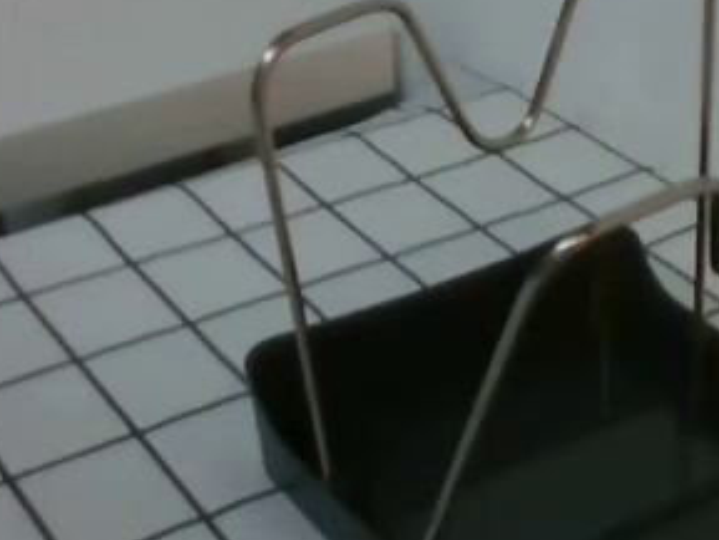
Is the spot at (x=628, y=518) at less than 20 cm from the camera? Reply YES or NO.
Answer: NO
If I drew a straight line from the spot at (x=585, y=225) to the spot at (x=618, y=347), how long would it be in cm?
Answer: 7.1 cm
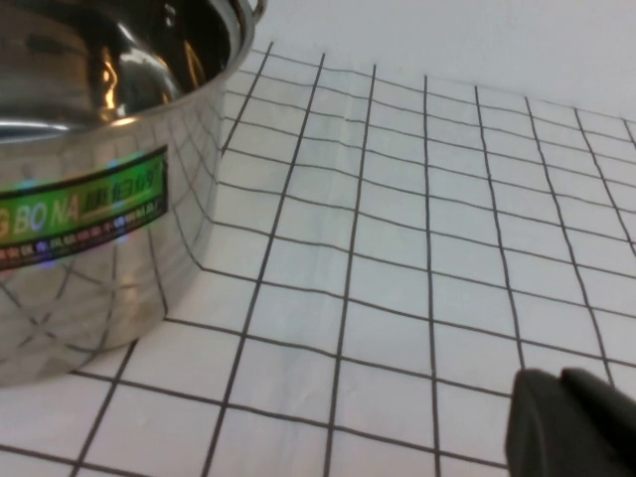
Is the spot at (x=167, y=322) at less than 17 cm from the camera? Reply YES or NO.
Answer: NO
If I drew a straight line from the spot at (x=601, y=398) to the spot at (x=167, y=322), how long would it be in cm?
Answer: 22.9 cm
